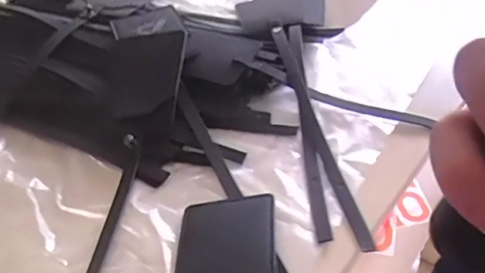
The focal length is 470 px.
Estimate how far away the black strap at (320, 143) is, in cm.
36.9
